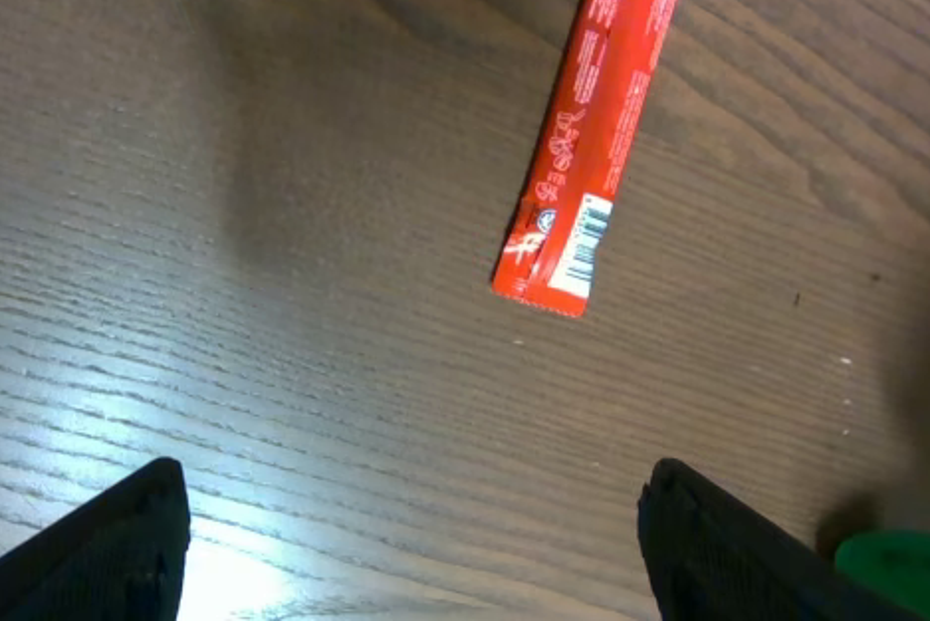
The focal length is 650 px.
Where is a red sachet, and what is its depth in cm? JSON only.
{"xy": [599, 116], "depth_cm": 20.8}
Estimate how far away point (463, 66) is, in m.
0.205
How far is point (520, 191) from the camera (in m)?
0.216
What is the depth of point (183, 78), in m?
0.186
